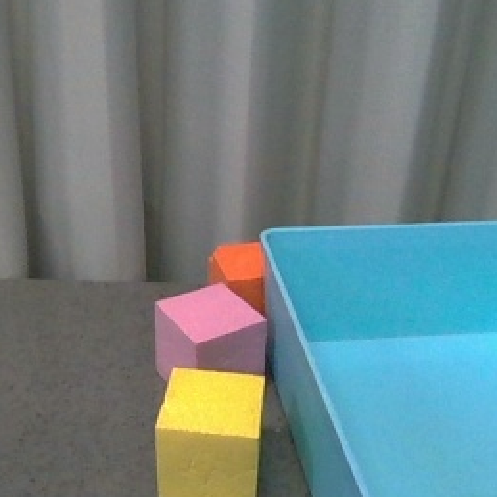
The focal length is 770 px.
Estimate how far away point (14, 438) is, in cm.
52.3
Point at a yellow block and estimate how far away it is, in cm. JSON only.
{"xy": [208, 432], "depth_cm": 43.0}
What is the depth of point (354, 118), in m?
0.665
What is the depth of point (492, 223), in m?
0.581
